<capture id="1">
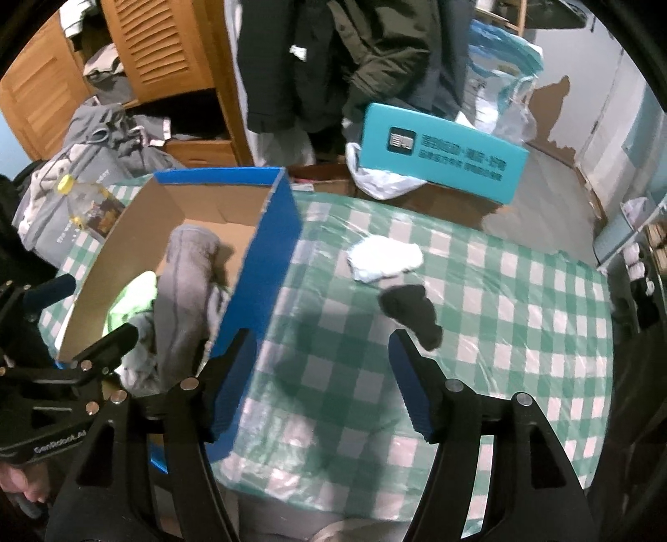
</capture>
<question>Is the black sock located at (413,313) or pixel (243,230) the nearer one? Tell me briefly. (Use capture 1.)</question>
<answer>The black sock located at (413,313) is nearer.</answer>
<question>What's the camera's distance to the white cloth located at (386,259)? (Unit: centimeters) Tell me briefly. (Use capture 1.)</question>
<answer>29.3 centimeters.</answer>
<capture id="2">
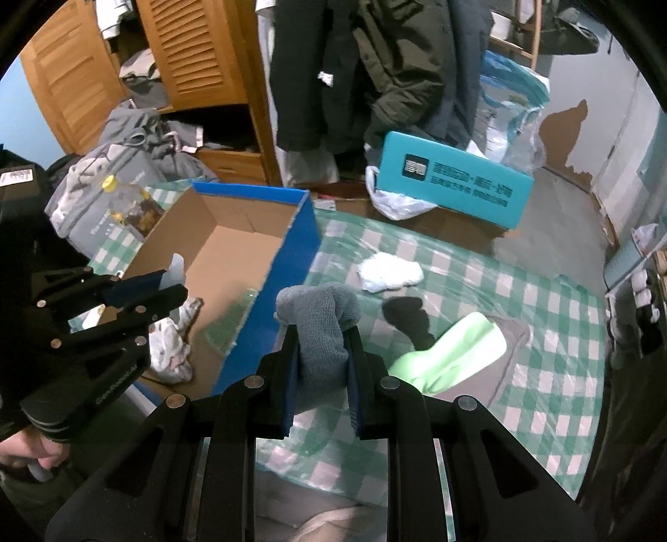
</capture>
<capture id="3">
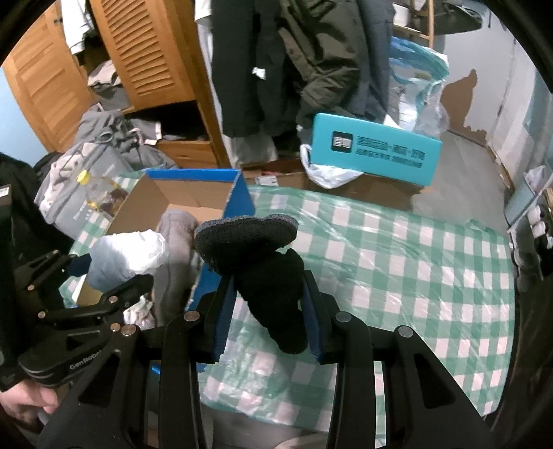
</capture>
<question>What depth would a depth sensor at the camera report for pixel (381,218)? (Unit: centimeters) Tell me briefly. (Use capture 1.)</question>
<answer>That's 35.3 centimeters.</answer>
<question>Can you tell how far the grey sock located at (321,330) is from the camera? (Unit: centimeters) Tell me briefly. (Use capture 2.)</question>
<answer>Somewhere near 10.4 centimeters.</answer>
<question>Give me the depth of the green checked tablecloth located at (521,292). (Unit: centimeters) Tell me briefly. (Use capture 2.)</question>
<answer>It's 33.4 centimeters away.</answer>
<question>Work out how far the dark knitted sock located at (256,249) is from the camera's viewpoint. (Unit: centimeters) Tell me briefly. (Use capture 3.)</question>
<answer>I'd estimate 11.0 centimeters.</answer>
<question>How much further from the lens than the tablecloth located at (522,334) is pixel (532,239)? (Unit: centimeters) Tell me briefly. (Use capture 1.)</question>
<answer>48.6 centimeters, approximately.</answer>
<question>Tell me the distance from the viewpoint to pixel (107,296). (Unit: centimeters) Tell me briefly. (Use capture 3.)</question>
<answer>Pixel (107,296) sits about 11.5 centimeters away.</answer>
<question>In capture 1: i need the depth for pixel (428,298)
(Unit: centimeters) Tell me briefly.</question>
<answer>I'd say 31.2 centimeters.</answer>
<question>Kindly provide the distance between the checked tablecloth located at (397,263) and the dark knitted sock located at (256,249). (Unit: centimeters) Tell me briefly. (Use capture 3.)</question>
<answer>~32.3 centimeters</answer>
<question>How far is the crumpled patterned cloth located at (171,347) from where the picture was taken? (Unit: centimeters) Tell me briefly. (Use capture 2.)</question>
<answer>The camera is 30.9 centimeters from the crumpled patterned cloth located at (171,347).</answer>
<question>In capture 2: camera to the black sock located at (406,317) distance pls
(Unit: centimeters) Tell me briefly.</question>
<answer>31.7 centimeters, roughly.</answer>
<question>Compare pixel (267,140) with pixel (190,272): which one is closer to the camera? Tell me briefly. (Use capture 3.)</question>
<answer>Pixel (190,272), I think.</answer>
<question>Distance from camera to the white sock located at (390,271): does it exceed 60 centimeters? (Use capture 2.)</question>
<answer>nope</answer>
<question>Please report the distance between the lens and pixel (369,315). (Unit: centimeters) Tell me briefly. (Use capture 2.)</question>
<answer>Roughly 35.1 centimeters from the viewpoint.</answer>
